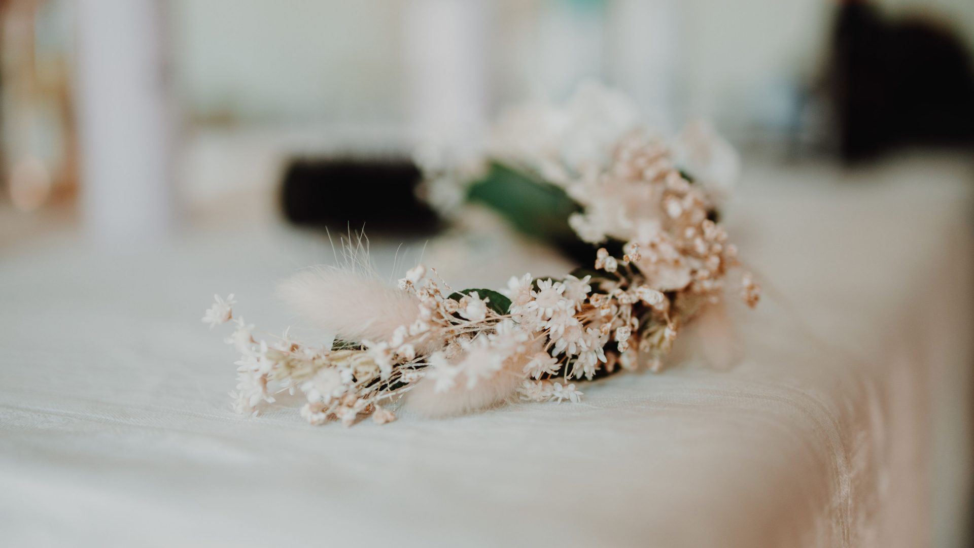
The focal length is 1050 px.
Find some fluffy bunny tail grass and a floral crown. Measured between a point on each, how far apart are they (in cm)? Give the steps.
Fluffy bunny tail grass: at (349, 303), depth ≈ 26.4 cm
Floral crown: at (526, 314), depth ≈ 27.5 cm
Offset in the image plane ≈ 4.5 cm
Depth offset = 27.5 − 26.4 = 1.1 cm
Total distance = √(offset in the image plane² + depth offset²) = √(4.5² + 1.1²) = 4.6 cm
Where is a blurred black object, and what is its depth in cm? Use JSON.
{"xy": [355, 196], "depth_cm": 52.9}
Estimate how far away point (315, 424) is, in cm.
27.0
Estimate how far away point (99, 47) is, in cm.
57.6
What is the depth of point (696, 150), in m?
0.388
